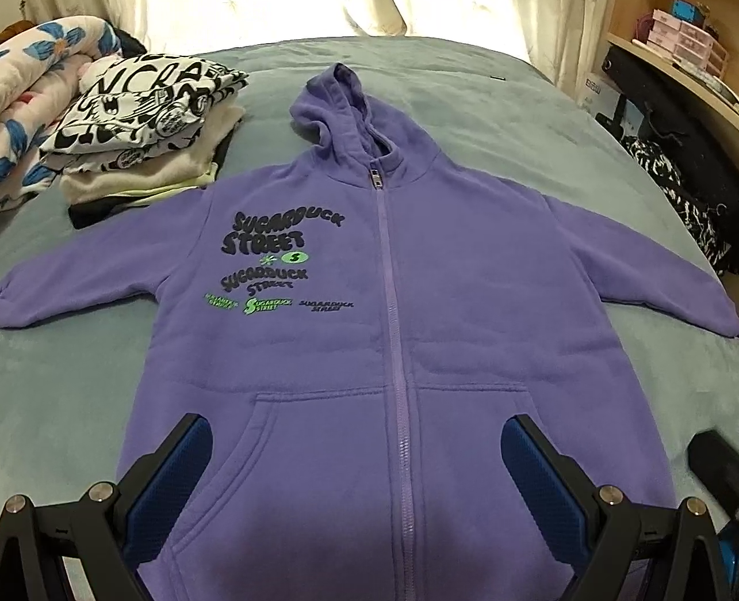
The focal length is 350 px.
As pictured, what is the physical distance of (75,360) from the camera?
0.277 metres

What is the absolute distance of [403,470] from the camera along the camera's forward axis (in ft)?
0.745

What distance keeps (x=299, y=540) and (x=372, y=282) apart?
24.3cm

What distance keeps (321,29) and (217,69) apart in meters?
0.779

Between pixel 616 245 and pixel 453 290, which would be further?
pixel 616 245

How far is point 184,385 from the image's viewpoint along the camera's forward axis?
0.848 feet

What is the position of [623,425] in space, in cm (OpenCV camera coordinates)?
(23.5, 11.0, 24.8)

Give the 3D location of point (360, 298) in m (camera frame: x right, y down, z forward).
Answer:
(-0.008, -0.002, 0.338)

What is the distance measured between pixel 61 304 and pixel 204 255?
20.5cm

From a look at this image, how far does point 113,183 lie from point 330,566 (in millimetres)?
553

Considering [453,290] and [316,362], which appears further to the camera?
[453,290]

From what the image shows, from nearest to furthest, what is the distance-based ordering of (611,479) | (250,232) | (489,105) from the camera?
(611,479), (250,232), (489,105)

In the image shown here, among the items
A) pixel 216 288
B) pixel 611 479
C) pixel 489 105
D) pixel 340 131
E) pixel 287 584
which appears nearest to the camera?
pixel 287 584

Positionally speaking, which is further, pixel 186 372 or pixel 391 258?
pixel 391 258

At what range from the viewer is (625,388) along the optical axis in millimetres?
274

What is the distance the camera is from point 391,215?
0.418 metres

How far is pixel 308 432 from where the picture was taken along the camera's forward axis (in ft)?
0.806

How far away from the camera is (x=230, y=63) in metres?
0.858

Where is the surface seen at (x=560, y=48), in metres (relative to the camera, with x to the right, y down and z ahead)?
(0.735, -0.966, 0.943)

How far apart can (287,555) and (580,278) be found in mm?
397

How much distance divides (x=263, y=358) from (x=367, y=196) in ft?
0.836

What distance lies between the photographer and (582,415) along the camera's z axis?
0.262 m

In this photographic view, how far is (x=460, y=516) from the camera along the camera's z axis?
20.4cm
